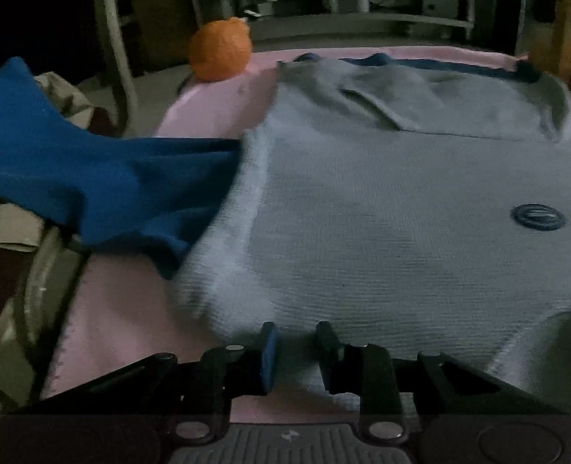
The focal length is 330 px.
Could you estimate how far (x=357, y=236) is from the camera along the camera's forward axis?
190mm

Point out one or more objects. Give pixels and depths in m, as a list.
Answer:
- round dark logo badge [538, 218]: 0.185 m

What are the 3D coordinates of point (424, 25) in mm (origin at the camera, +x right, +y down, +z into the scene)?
(950, -1459, 1842)

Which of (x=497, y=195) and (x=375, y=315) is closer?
(x=375, y=315)

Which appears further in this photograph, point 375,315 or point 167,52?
point 167,52

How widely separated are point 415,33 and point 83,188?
94.82 inches

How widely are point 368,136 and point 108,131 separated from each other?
0.990 feet

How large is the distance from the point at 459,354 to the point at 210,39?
1.476 ft

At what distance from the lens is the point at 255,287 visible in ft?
0.549

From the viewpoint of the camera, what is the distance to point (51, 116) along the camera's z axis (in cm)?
25.9

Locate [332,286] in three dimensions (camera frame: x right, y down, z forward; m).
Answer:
(0.024, 0.028, 0.169)

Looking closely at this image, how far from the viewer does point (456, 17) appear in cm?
168.5

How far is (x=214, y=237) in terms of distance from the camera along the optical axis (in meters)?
0.175

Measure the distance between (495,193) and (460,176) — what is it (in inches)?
1.18

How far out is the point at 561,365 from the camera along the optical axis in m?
0.115

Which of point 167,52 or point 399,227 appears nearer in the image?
point 399,227

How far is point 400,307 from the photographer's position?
0.510ft

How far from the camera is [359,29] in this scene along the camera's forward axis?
196.0 centimetres
